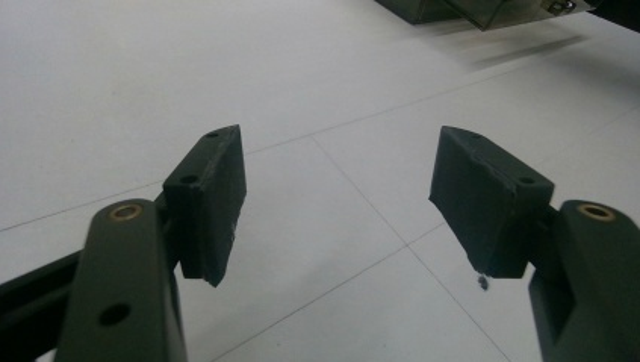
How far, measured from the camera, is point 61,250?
139 mm

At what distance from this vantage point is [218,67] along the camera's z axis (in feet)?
0.82

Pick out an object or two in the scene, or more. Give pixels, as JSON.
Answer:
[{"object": "box", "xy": [484, 11]}]

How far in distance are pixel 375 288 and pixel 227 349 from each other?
6.7 centimetres

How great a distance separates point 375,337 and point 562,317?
0.275 feet

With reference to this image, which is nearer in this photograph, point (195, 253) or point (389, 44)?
point (195, 253)

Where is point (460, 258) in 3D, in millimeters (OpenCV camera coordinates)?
(72, 39, 167)

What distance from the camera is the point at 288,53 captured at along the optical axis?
0.28 metres

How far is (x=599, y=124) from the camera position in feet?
0.91

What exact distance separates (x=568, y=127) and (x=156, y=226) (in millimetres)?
314

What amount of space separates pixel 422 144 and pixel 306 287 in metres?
0.13

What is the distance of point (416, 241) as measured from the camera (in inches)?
6.70

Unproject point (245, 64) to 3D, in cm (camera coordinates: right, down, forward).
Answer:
(-5.9, -9.3, 26.1)

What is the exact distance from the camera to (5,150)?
169 millimetres

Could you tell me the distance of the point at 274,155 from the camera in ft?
0.65

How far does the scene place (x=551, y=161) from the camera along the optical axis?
0.766 ft

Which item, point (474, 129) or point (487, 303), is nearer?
point (487, 303)

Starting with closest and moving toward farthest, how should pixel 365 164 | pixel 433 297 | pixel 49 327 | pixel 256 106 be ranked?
pixel 49 327 → pixel 433 297 → pixel 365 164 → pixel 256 106
